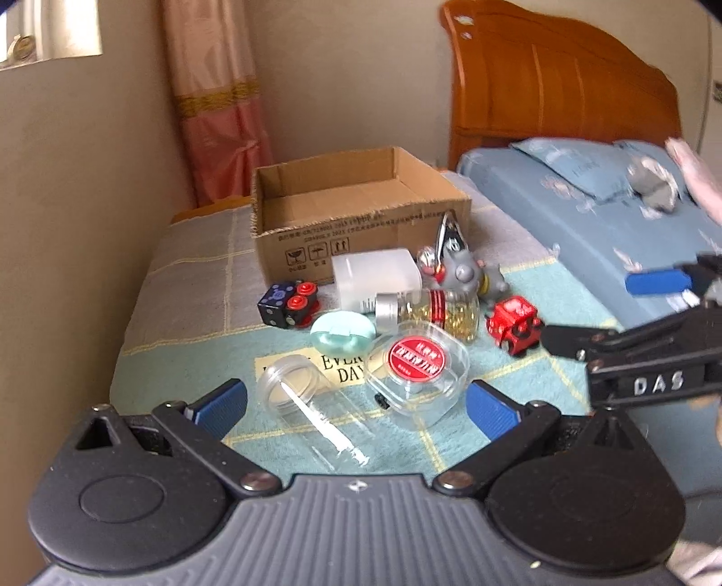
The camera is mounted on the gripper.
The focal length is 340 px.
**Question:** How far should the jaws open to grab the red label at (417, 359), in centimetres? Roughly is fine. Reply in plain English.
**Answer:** A gripper closing on the red label at (417, 359) needs an opening of about 4 cm.

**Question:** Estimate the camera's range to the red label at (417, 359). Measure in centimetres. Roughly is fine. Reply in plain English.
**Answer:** Looking through the camera, the red label at (417, 359) is about 25 cm away.

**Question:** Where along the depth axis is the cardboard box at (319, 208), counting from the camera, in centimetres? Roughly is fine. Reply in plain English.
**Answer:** The camera is separated from the cardboard box at (319, 208) by 49 cm.

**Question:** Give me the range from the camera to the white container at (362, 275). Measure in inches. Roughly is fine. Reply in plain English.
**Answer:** Along the camera's viewing axis, the white container at (362, 275) is 13 in out.

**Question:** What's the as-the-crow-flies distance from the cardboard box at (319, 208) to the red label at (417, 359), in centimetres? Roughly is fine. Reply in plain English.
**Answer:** The red label at (417, 359) lies at a distance from the cardboard box at (319, 208) of about 32 cm.

